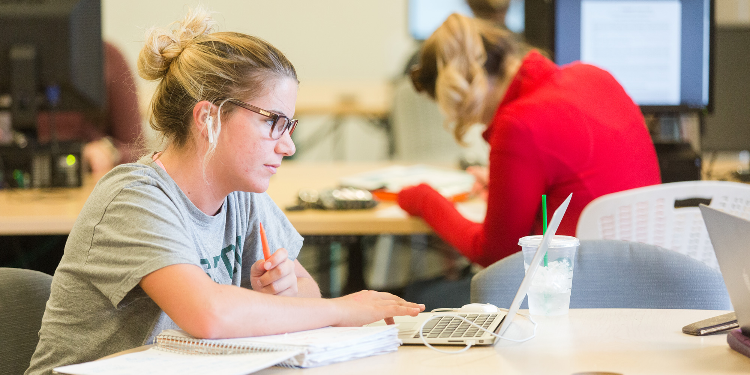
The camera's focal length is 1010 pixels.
From the lens, the silver laptop at <484, 319> is about 1.17 m away.
A ruler laid along the spiral notebook at <293, 341> would read about 0.26 m.
The camera sees the laptop keyboard at <456, 326> at a depth of 1.16 m.
